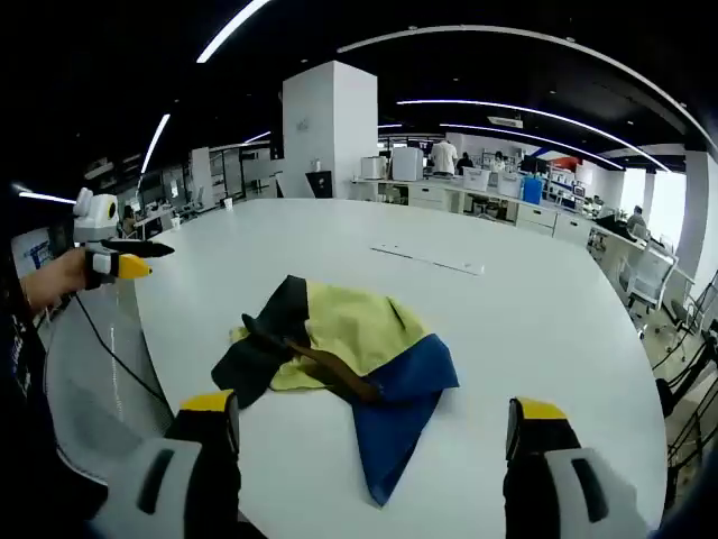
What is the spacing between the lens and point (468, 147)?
5.232m

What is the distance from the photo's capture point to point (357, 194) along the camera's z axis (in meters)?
3.095

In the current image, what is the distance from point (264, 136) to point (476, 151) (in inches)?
233.90

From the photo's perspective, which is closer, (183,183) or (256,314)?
(256,314)

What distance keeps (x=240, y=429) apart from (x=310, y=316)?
0.193 meters

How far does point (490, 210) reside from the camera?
4.014 meters

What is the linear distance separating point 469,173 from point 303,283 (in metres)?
2.266

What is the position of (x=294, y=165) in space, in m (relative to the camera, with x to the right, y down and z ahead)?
(-1.090, -1.741, 2.916)

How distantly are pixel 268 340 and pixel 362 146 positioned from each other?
3.353 meters

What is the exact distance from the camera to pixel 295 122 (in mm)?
2595

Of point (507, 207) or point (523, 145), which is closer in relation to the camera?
point (507, 207)

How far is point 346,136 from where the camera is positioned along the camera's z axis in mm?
2615

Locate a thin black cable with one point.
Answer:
(112, 355)

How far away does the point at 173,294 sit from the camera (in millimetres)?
434

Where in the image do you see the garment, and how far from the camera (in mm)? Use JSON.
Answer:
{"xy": [337, 349], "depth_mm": 281}

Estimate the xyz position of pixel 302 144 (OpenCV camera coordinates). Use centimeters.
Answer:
(-94.2, -196.9, 271.0)

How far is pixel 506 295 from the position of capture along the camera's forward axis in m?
0.414

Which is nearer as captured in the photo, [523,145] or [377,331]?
[377,331]

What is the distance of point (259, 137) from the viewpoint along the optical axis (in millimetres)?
5243
